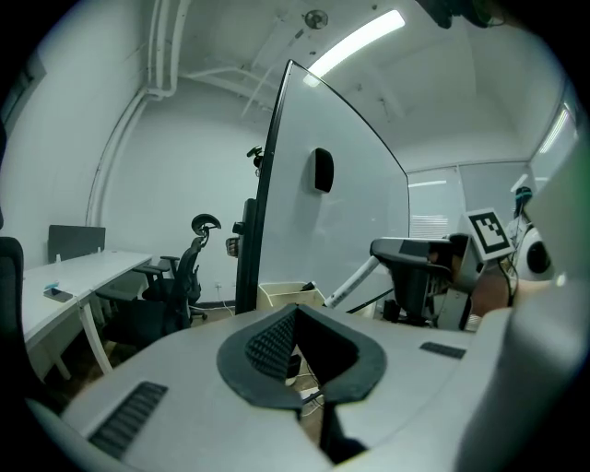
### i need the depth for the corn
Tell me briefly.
The camera can't see the corn from here.

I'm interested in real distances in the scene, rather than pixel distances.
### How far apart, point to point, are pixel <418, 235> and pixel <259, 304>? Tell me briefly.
Approximately 244.3 cm.

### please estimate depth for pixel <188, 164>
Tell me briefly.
142.7 cm.

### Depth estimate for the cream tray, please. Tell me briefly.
Close to 25.4 cm.

